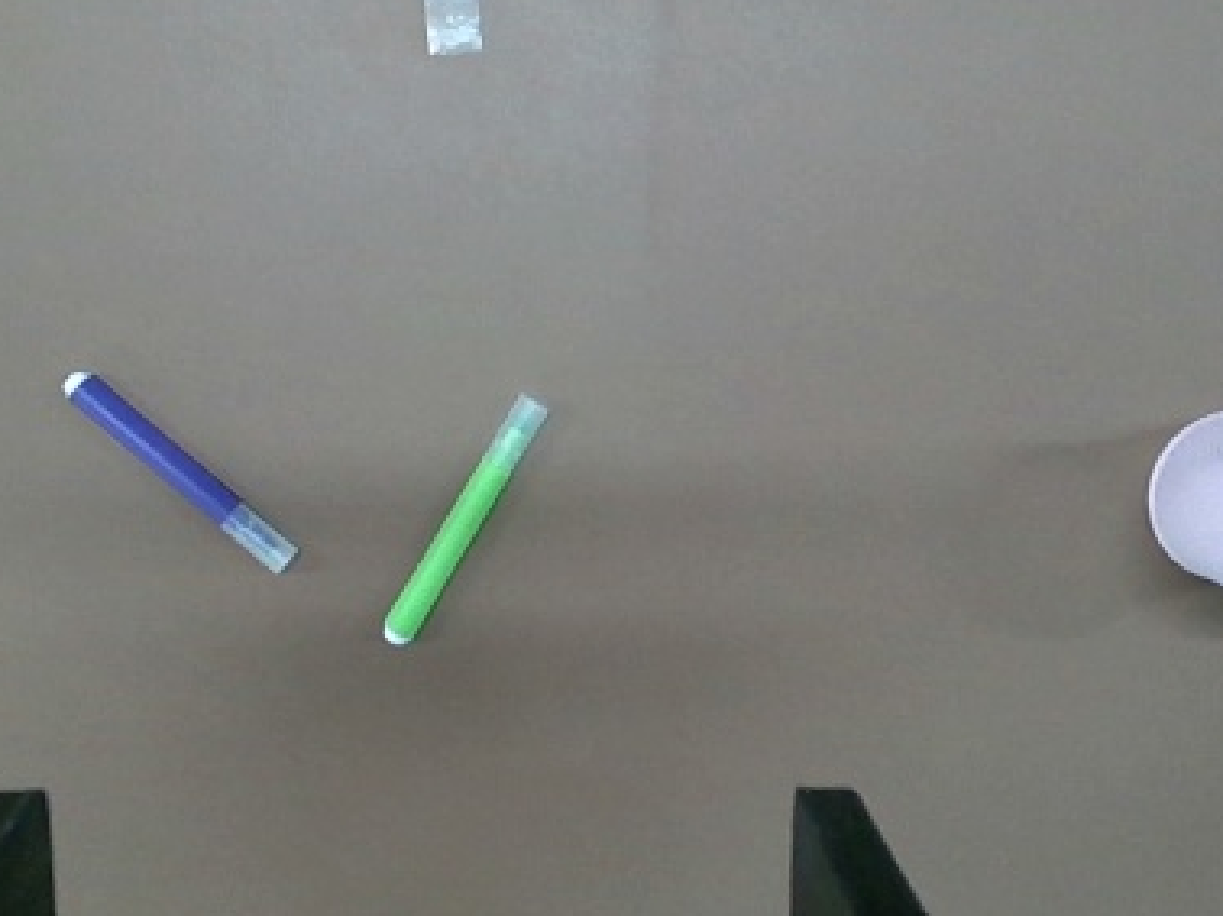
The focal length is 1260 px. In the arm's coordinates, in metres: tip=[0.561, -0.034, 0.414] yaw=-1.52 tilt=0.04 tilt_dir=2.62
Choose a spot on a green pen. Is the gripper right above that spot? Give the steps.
Green pen: at (467, 522)
Going straight down, the gripper lands at: (503, 364)
Offset right in the image ≈ -0.018 m
Offset up in the image ≈ -0.072 m
Image right, in the arm's axes = (cos(yaw), sin(yaw)) = (cos(-1.52), sin(-1.52)) = (0.051, -0.999)
Image up, in the arm's axes = (-sin(yaw), cos(yaw)) = (0.999, 0.051)
Move = offset right · image right + offset up · image up = -0.018 · (0.051, -0.999) + (-0.072) · (0.999, 0.051) = (-0.073, 0.014) m
New position = tip + move = (0.561, -0.034) + (-0.073, 0.014) = (0.488, -0.020) m
Length of the move = √((-0.073)² + 0.014²) = 0.074 m
Lined up (within 0.02 m)? 0.074 ≥ 0.02, so no
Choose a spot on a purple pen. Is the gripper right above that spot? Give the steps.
Purple pen: at (179, 467)
Going straight down, the gripper lands at: (503, 364)
Offset right in the image ≈ -0.150 m
Offset up in the image ≈ -0.044 m
Image right, in the arm's axes = (cos(yaw), sin(yaw)) = (cos(-1.52), sin(-1.52)) = (0.051, -0.999)
Image up, in the arm's axes = (-sin(yaw), cos(yaw)) = (0.999, 0.051)
Move = offset right · image right + offset up · image up = -0.150 · (0.051, -0.999) + (-0.044) · (0.999, 0.051) = (-0.052, 0.148) m
New position = tip + move = (0.561, -0.034) + (-0.052, 0.148) = (0.509, 0.114) m
Length of the move = √((-0.052)² + 0.148²) = 0.157 m
Lined up (within 0.02 m)? 0.157 ≥ 0.02, so no
